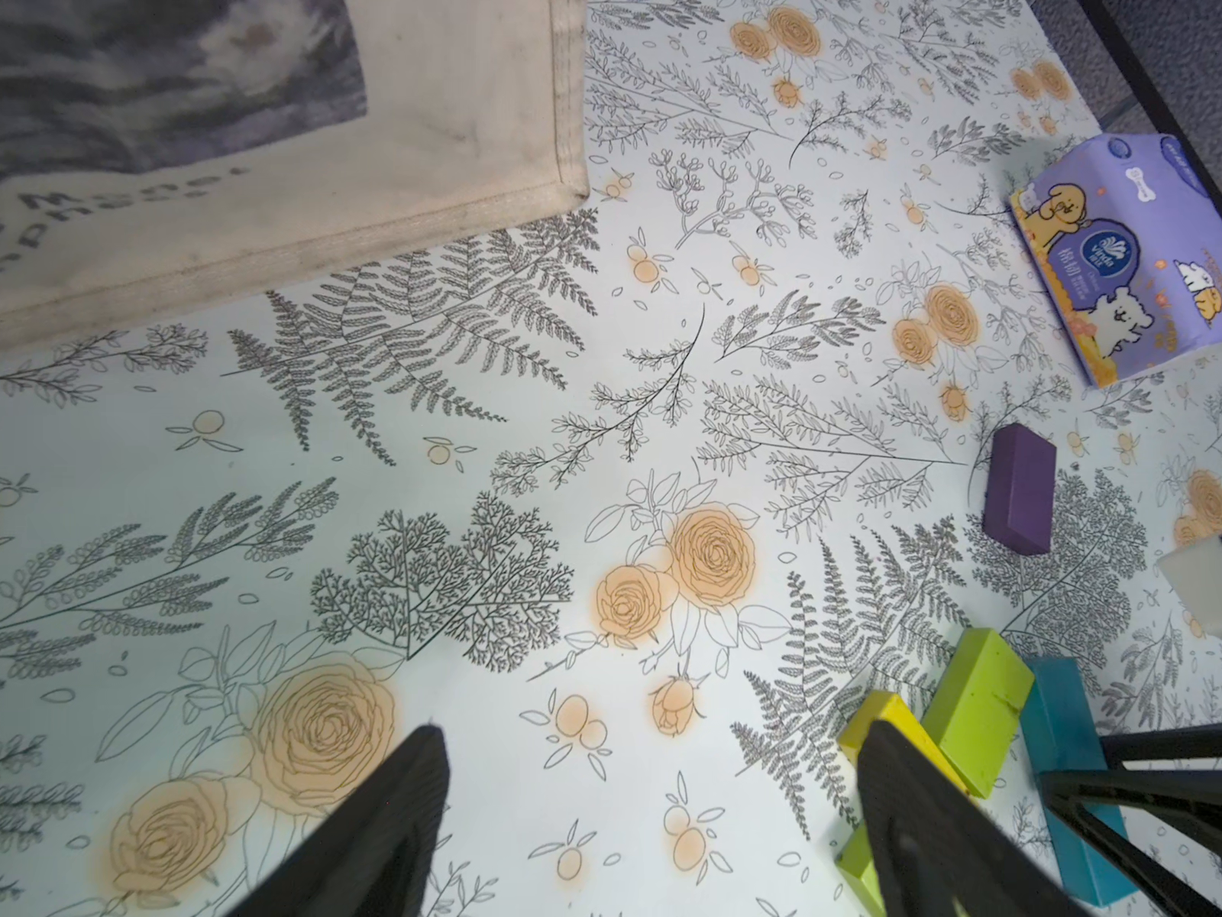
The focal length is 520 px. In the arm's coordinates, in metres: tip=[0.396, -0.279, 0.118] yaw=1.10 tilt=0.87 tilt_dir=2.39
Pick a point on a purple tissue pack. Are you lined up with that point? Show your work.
Purple tissue pack: pixel (1149, 281)
Spot straight below the gripper: (556, 707)
Gap right in the image ≈ 0.318 m
Gap up in the image ≈ 0.206 m
Image right, in the arm's axes = (cos(yaw), sin(yaw)) = (cos(1.10), sin(1.10)) = (0.454, 0.891)
Image up, in the arm's axes = (-sin(yaw), cos(yaw)) = (-0.891, 0.454)
Move = gap right * image right + gap up * image up = 0.318 * (0.454, 0.891) + 0.206 * (-0.891, 0.454) = (-0.039, 0.377) m
New position = tip + move = (0.396, -0.279) + (-0.039, 0.377) = (0.357, 0.098) m
Length of the move = sqrt((-0.039)^2 + 0.377^2) = 0.379 m
Lined up (within 0.02 m)? 0.379 >= 0.02, so no
